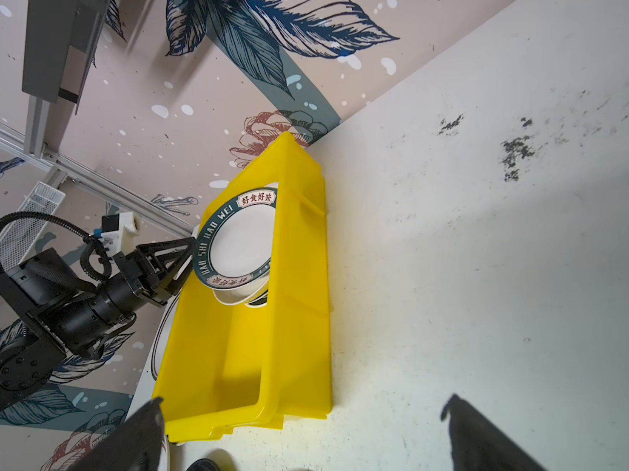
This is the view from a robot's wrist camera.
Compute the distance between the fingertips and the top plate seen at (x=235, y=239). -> Around 38.4 cm, I'd say.
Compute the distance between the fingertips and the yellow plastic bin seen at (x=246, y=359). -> Around 35.3 cm, I'd say.
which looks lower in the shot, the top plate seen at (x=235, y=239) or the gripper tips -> The gripper tips are lower in the shot.
